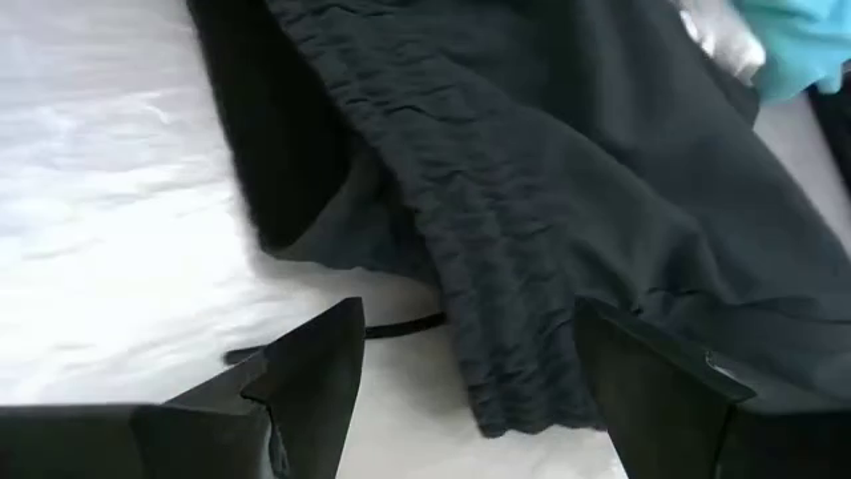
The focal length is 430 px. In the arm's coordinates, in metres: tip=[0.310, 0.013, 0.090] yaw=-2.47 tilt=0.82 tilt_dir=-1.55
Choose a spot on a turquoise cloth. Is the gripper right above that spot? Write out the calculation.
Turquoise cloth: pixel (802, 27)
Spot straight below the gripper: (341, 337)
Error right in the image ~ 0.322 m
Error up in the image ~ 0.240 m
Image right, in the arm's axes = (cos(yaw), sin(yaw)) = (cos(-2.47), sin(-2.47)) = (-0.783, -0.622)
Image up, in the arm's axes = (-sin(yaw), cos(yaw)) = (0.622, -0.783)
Move = error right * image right + error up * image up = 0.322 * (-0.783, -0.622) + 0.240 * (0.622, -0.783) = (-0.103, -0.388) m
Target = tip + move = (0.310, 0.013) + (-0.103, -0.388) = (0.207, -0.375) m
Distance to move = sqrt((-0.103)**2 + (-0.388)**2) = 0.401 m
Lined up (within 0.02 m)? 0.401 >= 0.02, so no
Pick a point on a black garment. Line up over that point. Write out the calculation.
Black garment: pixel (565, 177)
Spot straight below the gripper: (341, 337)
Error right in the image ~ 0.088 m
Error up in the image ~ 0.074 m
Image right, in the arm's axes = (cos(yaw), sin(yaw)) = (cos(-2.47), sin(-2.47)) = (-0.783, -0.622)
Image up, in the arm's axes = (-sin(yaw), cos(yaw)) = (0.622, -0.783)
Move = error right * image right + error up * image up = 0.088 * (-0.783, -0.622) + 0.074 * (0.622, -0.783) = (-0.023, -0.113) m
Target = tip + move = (0.310, 0.013) + (-0.023, -0.113) = (0.287, -0.100) m
Distance to move = sqrt((-0.023)**2 + (-0.113)**2) = 0.115 m
Already lined up (within 0.02 m)? 0.115 >= 0.02, so no
